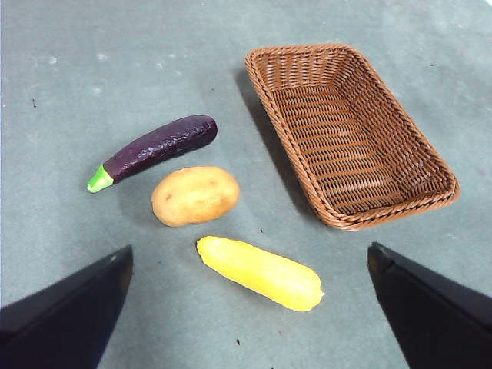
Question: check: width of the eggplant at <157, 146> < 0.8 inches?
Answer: no

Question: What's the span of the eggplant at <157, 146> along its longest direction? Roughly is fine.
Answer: approx. 6 inches

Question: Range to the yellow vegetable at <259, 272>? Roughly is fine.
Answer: approx. 13 inches

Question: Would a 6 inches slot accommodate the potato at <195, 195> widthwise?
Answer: yes

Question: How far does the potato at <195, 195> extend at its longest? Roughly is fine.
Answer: approx. 4 inches

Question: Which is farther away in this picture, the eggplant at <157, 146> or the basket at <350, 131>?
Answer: the basket

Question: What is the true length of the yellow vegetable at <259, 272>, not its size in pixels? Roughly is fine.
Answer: approx. 5 inches

